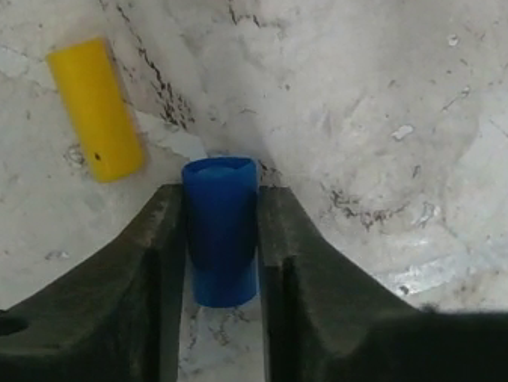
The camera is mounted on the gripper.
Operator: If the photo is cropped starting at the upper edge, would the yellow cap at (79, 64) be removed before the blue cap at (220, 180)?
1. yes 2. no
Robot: 1
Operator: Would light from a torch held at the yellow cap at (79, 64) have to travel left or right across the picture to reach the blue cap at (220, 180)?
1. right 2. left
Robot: 1
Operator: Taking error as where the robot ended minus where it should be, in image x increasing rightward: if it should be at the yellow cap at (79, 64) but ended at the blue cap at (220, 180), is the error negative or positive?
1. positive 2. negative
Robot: 1
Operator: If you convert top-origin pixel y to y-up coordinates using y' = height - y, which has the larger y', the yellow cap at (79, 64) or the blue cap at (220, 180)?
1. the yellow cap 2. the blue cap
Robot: 1
